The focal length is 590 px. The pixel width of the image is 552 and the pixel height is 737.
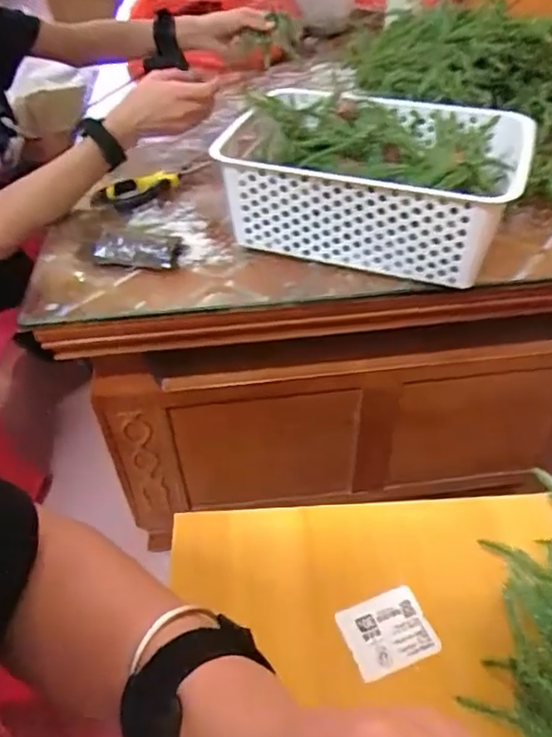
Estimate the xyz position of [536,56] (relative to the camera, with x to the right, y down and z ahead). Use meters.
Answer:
(0.383, -0.459, 0.859)

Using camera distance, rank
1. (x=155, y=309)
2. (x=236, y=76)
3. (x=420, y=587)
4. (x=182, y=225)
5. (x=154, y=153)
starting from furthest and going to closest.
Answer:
(x=236, y=76), (x=154, y=153), (x=182, y=225), (x=155, y=309), (x=420, y=587)

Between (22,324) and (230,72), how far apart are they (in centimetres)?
67.8

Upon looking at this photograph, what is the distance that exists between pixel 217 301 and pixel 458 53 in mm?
551

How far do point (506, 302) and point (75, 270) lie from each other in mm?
496

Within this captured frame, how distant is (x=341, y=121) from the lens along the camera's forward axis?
2.125 ft

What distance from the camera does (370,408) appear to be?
839 millimetres

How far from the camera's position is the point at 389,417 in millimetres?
853

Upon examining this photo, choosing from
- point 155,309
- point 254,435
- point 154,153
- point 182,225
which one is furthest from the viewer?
point 154,153

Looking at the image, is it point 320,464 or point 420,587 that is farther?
point 320,464

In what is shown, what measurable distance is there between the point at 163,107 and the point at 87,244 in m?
0.240

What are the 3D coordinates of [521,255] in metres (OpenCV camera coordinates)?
(0.275, -0.126, 0.655)

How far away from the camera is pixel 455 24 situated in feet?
3.080

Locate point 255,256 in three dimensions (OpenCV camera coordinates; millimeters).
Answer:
(-24, -131, 683)

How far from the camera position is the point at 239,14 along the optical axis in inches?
34.65

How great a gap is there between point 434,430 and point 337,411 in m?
0.158

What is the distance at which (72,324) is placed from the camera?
2.021ft

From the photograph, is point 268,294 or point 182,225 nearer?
point 268,294

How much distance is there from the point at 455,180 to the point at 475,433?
422mm

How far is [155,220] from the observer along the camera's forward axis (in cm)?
72.3

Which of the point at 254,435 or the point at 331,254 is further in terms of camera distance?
the point at 254,435

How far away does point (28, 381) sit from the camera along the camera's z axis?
4.307ft

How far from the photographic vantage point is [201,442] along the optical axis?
2.638ft
